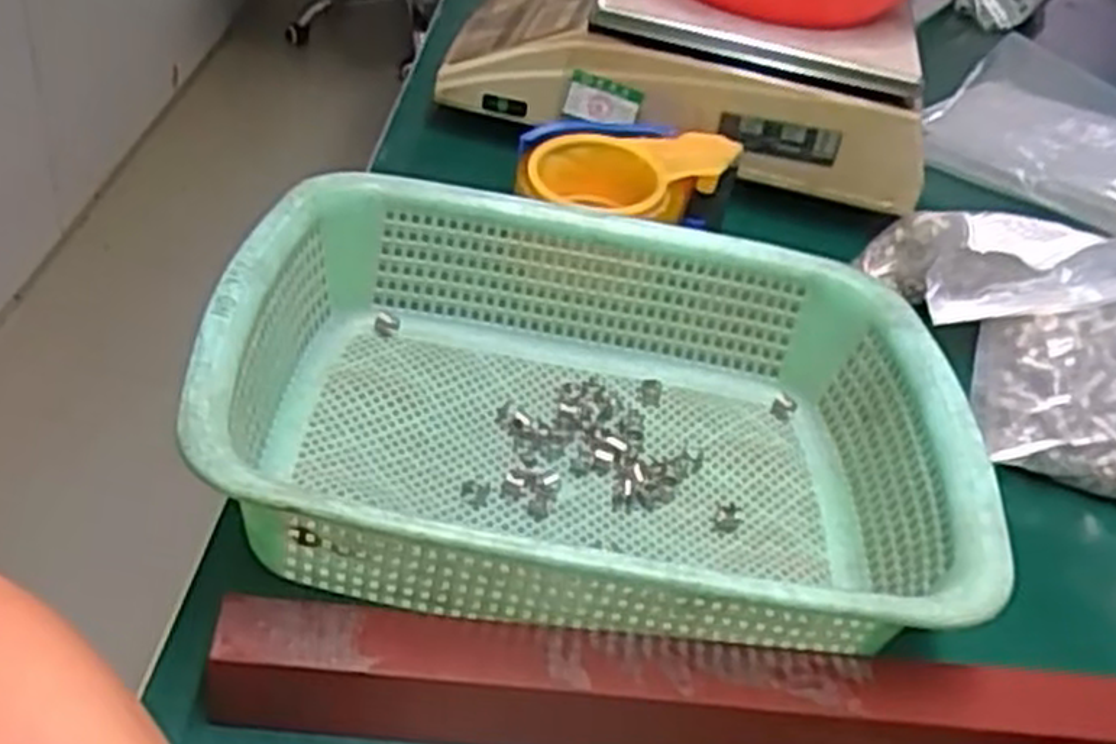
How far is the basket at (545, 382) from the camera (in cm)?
43.7
